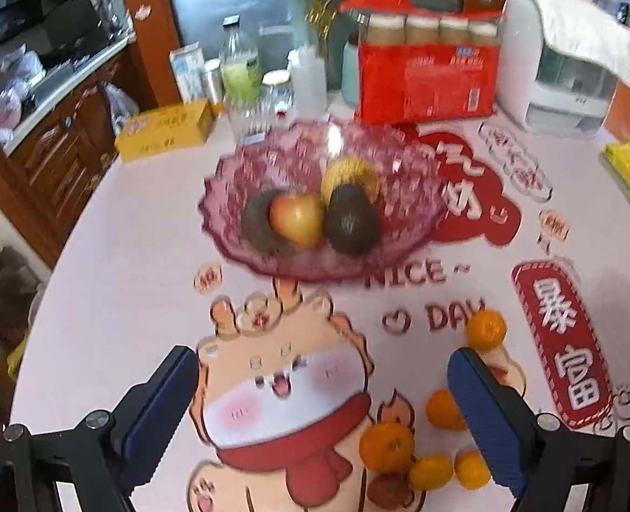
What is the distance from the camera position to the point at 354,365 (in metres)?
0.30

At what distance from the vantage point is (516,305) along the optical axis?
323 mm

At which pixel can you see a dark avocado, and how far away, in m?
(352, 223), 0.326 m

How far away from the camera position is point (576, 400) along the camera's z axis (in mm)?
244

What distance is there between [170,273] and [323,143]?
0.27 meters

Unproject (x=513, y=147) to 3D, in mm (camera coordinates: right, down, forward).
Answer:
(356, -197, 507)

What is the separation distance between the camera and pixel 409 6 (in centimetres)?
42.5

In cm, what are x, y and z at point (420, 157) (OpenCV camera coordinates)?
(12.9, -12.0, 38.5)

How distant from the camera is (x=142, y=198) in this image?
0.48m

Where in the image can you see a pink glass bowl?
[409, 217]

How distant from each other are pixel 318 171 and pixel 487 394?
410 mm

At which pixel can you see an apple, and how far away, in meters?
(297, 217), 0.341 meters

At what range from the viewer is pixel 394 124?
0.55 meters

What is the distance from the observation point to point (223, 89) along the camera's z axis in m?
0.59

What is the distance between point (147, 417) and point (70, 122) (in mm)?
1698

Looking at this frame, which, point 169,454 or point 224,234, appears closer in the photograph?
point 169,454

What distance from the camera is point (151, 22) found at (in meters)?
0.50

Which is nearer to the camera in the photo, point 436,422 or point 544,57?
point 436,422

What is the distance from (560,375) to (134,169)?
2.334 ft

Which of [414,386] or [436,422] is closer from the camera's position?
[436,422]
